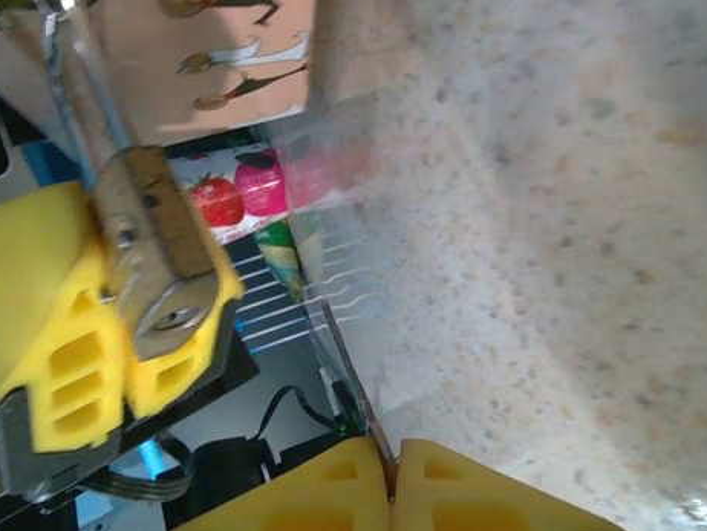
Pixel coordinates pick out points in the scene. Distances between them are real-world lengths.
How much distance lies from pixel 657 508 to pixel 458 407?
0.094 meters

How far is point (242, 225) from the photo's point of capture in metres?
0.471

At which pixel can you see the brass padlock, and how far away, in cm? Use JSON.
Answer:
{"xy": [164, 263], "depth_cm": 9.4}

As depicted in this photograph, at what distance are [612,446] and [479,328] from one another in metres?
0.048

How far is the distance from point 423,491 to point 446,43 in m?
0.075

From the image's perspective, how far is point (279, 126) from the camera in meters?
0.391

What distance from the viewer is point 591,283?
0.277 ft

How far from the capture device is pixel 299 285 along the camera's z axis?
0.563 meters

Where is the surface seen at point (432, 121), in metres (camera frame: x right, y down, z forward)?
(0.017, -0.030, 0.125)

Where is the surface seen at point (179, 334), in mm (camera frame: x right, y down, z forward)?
(-31, 12, 111)

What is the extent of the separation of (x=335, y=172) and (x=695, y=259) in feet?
0.639

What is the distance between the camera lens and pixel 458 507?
0.236 ft

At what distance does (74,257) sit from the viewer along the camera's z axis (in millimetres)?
104

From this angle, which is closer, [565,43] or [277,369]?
[565,43]

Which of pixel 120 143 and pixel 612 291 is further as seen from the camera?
pixel 120 143

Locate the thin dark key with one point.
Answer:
(378, 432)

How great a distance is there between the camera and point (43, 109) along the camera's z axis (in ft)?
0.454

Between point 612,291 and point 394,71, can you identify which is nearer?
point 612,291

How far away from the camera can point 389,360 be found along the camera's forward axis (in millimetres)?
271
